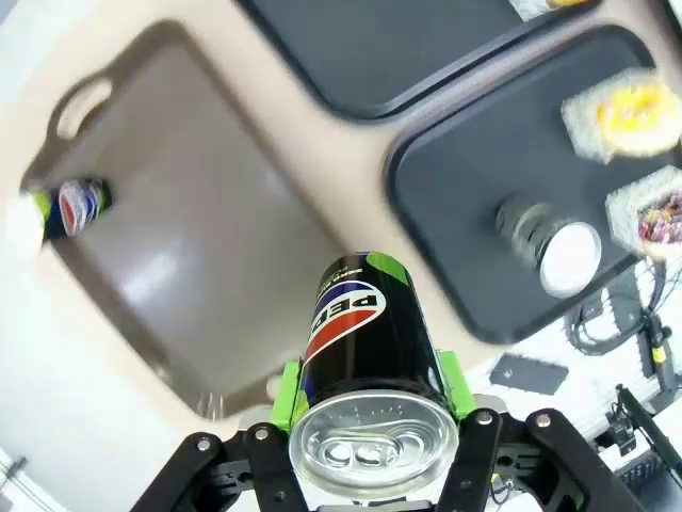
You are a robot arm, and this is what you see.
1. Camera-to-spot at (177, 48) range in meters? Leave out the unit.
0.300
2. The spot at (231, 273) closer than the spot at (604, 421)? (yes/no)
yes
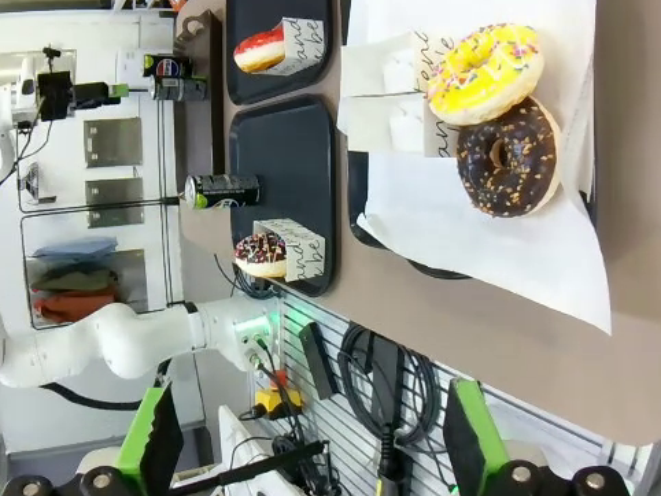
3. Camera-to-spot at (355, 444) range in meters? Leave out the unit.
0.903
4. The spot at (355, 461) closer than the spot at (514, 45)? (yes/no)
no
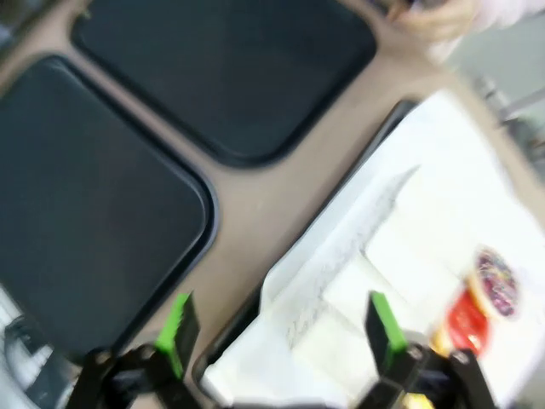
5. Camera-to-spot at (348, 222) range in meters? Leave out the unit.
0.276
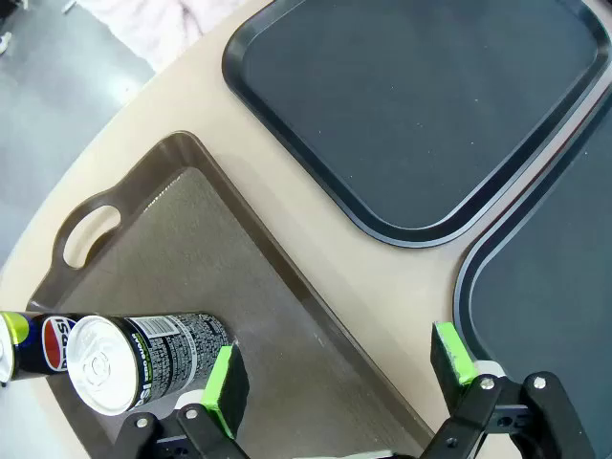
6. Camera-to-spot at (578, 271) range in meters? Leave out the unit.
0.204
